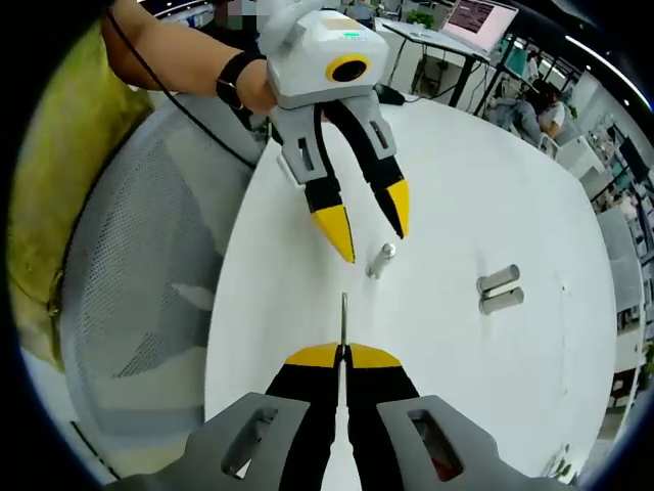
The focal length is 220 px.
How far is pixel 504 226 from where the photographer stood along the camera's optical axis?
0.282 m

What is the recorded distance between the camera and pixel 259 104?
13.9 cm

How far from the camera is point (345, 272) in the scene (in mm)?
238

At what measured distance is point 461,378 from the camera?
192 millimetres

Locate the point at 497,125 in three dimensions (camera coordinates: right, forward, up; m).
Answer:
(1.454, 1.319, 1.132)

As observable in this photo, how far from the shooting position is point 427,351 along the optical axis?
206 millimetres

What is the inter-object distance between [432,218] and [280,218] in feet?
0.662

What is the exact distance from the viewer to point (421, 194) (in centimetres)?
29.0

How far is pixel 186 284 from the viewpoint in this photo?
221 millimetres

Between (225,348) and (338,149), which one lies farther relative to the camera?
(338,149)

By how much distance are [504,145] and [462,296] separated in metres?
0.459

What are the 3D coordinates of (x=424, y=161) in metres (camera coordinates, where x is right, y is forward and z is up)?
(0.147, 0.321, 0.149)

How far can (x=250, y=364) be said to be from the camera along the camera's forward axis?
0.191m

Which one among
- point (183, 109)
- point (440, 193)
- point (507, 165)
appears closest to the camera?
point (183, 109)

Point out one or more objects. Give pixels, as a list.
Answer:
- cotter pin (344, 312)

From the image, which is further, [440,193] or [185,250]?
[440,193]

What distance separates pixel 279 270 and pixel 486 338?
0.271 meters

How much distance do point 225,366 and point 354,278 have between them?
0.572 ft
